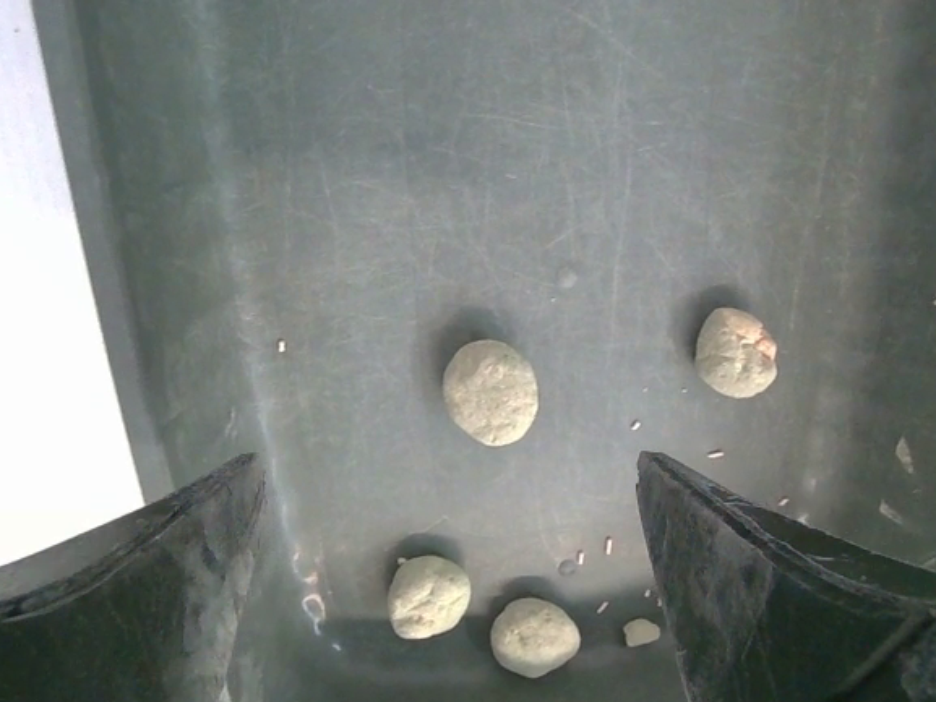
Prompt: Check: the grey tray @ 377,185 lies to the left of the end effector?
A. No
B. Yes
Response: B

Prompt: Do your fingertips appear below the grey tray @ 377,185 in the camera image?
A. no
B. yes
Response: B

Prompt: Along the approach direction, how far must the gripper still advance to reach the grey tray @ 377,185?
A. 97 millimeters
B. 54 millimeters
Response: A

